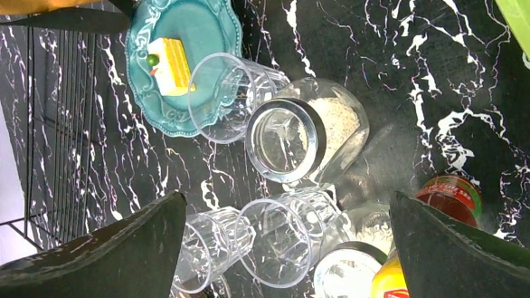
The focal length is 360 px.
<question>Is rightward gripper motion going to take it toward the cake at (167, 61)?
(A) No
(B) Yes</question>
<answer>(A) No</answer>
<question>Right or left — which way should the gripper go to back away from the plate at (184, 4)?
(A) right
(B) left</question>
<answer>(A) right</answer>
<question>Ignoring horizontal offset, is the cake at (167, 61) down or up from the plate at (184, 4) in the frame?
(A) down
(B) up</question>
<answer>(A) down</answer>
